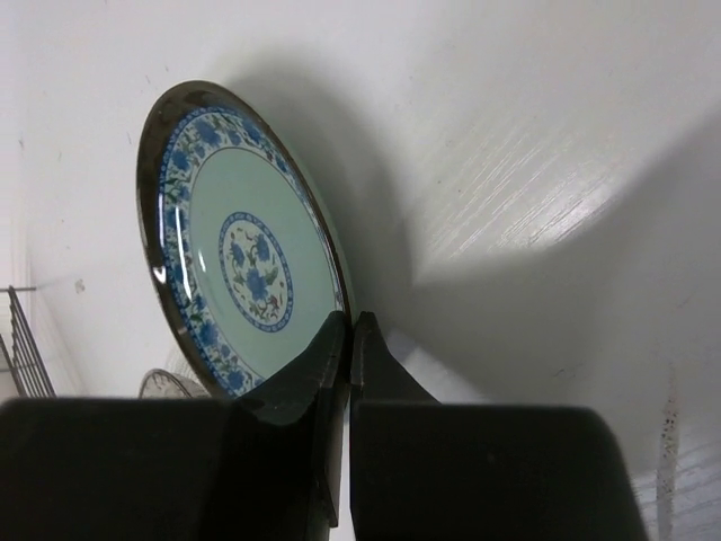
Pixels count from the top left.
What is the distance between the camera and the surface at (59, 206)?
Answer:
15.4 inches
Locate a teal-blue plate and estimate the distance from the camera (inches).
Answer:
(242, 254), 7.5 inches
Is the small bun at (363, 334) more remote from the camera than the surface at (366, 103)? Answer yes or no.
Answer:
The camera can't see the small bun from here.
